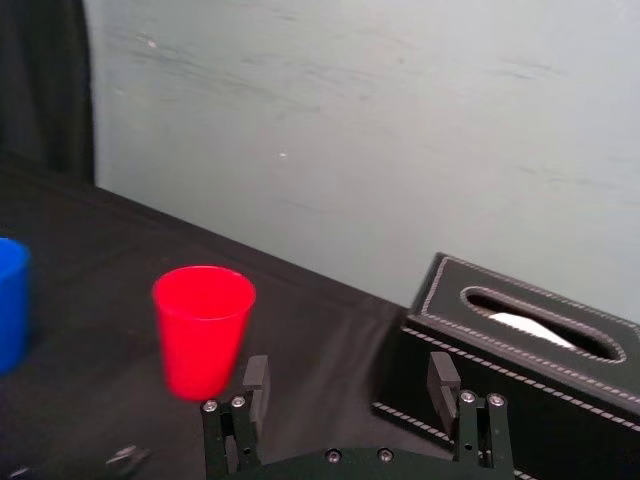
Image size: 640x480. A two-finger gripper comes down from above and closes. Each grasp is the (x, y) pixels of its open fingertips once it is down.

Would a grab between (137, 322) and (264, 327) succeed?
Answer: Yes

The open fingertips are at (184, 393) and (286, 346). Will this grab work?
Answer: No

